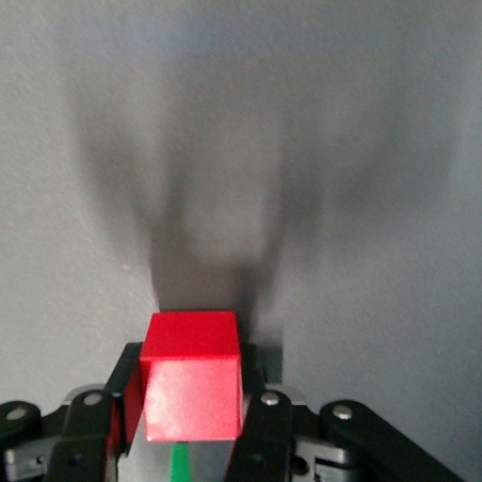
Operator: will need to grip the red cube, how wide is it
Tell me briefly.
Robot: 32 millimetres wide.
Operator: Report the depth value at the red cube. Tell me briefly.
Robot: Maybe 137 millimetres.
